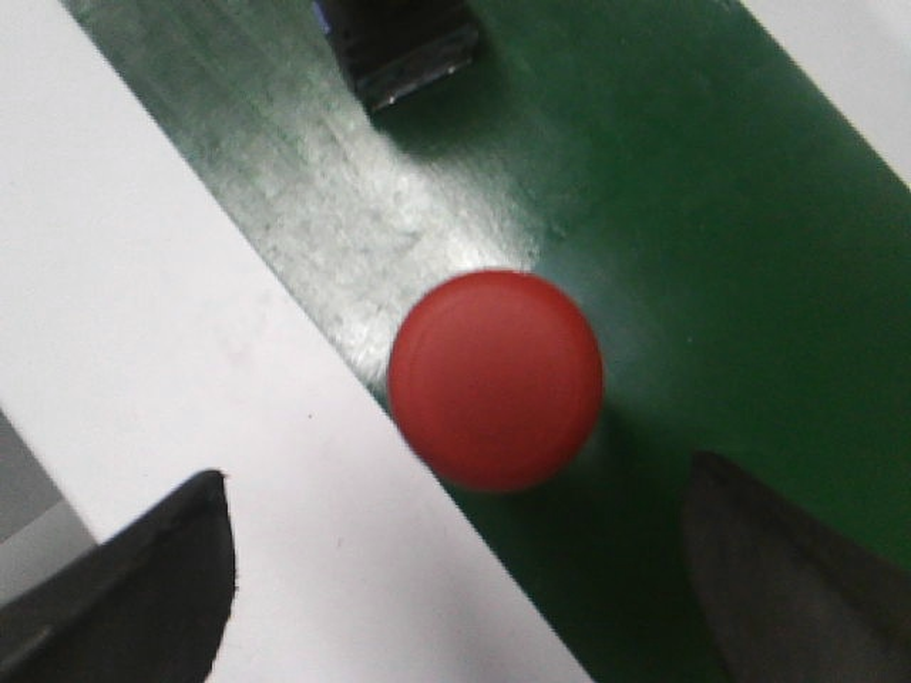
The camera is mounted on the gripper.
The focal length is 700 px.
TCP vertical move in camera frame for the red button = Up.
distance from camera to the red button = 9.1 cm.
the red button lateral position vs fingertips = 0.3 cm right.
